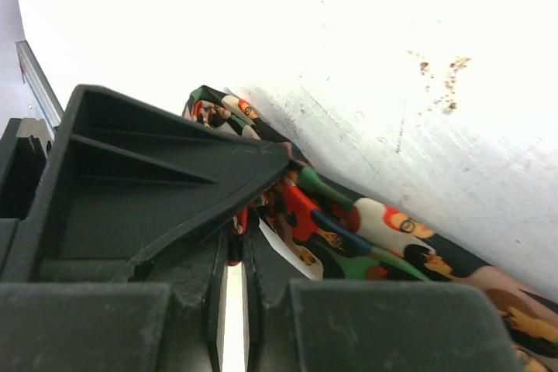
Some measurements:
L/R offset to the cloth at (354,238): right: 0.042 meters
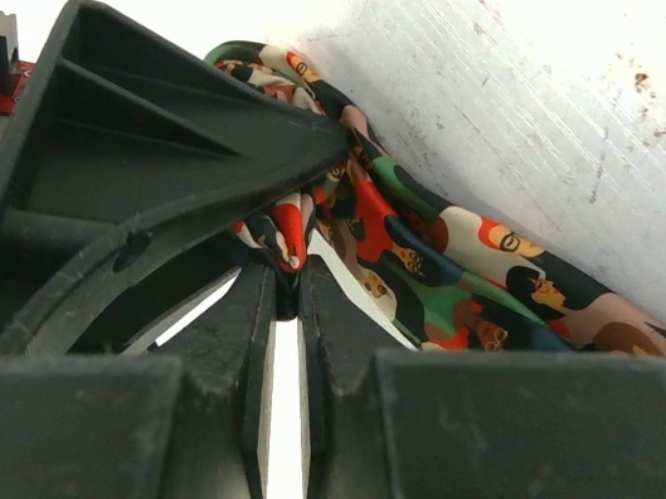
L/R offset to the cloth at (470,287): right: 0.045 meters
